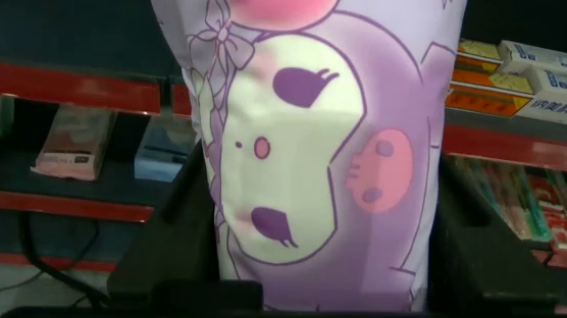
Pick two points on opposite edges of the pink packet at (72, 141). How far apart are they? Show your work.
Real size ≈ 12.7 cm
Edges: (48, 134), (103, 150)
Size in the image = √((103 − 48)² + (150 − 134)²) = 57 px
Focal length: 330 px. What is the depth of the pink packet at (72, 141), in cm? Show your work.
Depth = focal length × real size ÷ size in the image = 330 × 12.7 ÷ 57 = 73.5 cm
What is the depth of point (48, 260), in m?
1.000
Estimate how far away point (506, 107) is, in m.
0.395
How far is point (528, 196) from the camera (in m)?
0.835
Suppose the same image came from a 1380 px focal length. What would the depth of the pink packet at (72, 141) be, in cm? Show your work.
Depth = focal length × real size ÷ size in the image = 1380 × 12.7 ÷ 57 = 307.5 cm
